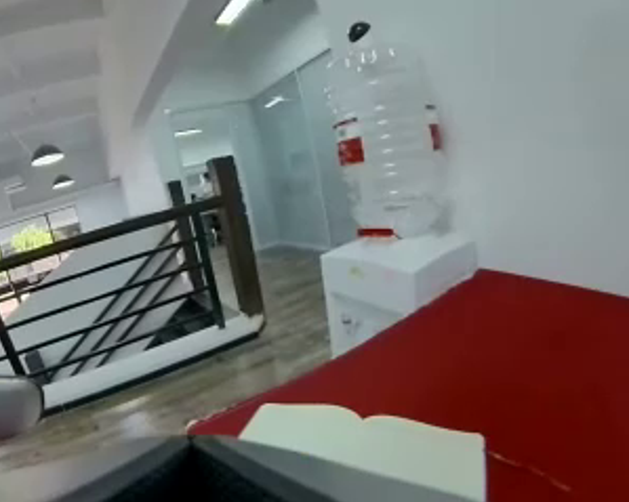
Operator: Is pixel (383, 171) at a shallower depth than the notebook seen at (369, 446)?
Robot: No.
